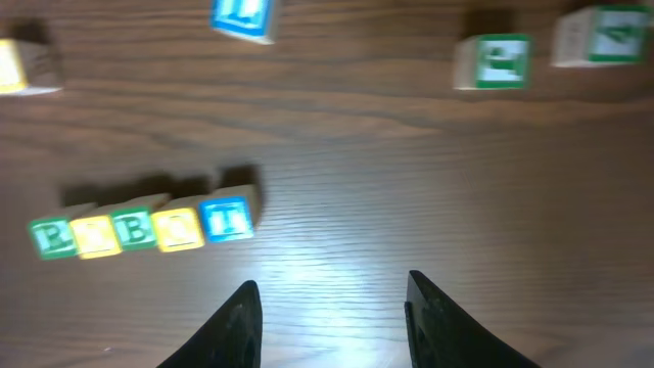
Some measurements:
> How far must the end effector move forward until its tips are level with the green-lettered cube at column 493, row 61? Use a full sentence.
For the fingertips to be even with the green-lettered cube at column 493, row 61, the arm must advance 133 mm.
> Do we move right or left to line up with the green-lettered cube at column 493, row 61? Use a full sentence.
Relative to the end effector, the green-lettered cube at column 493, row 61 falls on the right.
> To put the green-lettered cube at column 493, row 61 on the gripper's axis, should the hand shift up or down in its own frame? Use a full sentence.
For pointing at the green-lettered cube at column 493, row 61, the required vertical shift in the gripper frame is up.
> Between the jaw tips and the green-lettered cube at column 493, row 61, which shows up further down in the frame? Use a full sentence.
In the frame, the jaw tips appear further down.
